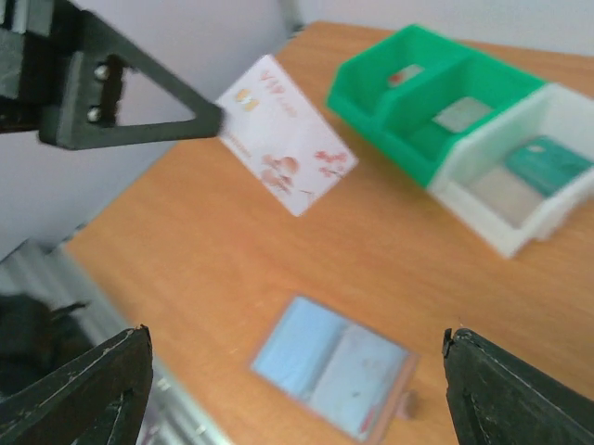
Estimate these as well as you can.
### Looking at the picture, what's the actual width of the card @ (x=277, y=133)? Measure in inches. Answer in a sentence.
The true width of the card @ (x=277, y=133) is 2.1 inches.

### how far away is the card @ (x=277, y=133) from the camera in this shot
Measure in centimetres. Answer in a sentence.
The card @ (x=277, y=133) appears at a camera distance of 21.1 centimetres.

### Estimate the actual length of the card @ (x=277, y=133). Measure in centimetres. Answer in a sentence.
Physically, the card @ (x=277, y=133) is about 8.2 centimetres in length.

